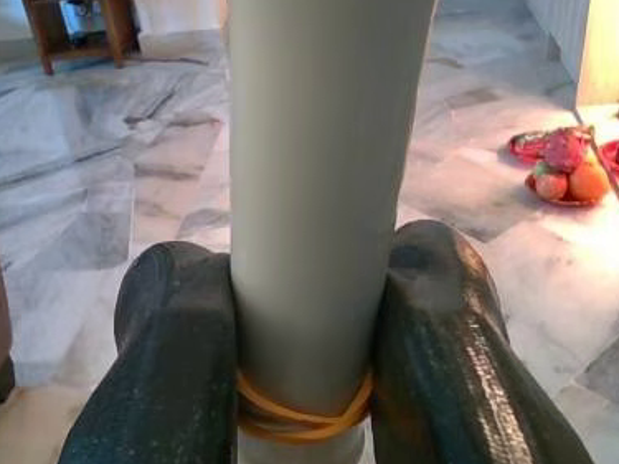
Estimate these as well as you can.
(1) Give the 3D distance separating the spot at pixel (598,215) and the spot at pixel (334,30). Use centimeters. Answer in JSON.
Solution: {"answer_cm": 151.3}
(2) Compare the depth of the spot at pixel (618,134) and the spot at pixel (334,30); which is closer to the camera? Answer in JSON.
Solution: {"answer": "spot at pixel (334,30)"}
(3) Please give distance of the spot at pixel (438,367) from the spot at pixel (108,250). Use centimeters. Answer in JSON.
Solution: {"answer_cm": 153.1}
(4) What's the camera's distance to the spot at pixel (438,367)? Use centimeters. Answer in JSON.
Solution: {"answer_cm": 7.0}
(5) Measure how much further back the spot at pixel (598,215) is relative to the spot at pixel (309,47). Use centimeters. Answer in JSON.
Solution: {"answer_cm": 138.9}
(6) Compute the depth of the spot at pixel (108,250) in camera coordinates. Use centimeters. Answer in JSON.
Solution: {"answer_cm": 152.4}
